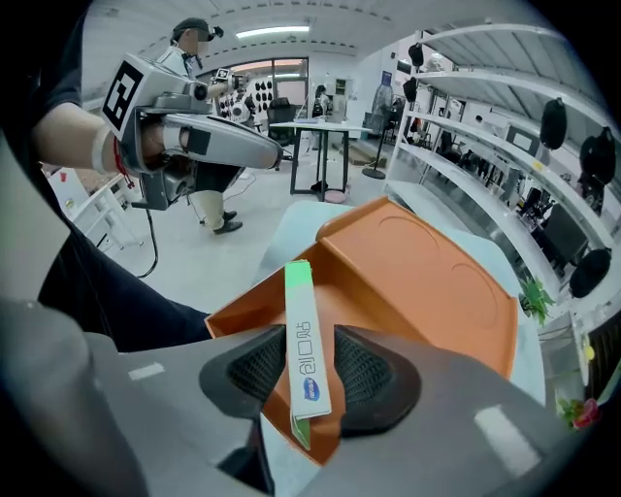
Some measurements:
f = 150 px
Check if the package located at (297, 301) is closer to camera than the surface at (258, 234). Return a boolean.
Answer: True
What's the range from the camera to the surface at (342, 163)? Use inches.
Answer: 96.6 inches.
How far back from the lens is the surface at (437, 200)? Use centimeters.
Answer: 140.6 centimeters.
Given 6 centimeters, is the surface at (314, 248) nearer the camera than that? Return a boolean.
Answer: False
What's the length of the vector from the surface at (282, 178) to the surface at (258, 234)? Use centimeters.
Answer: 118.6 centimeters.
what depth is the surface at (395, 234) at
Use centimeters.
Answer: 15.3 centimeters.
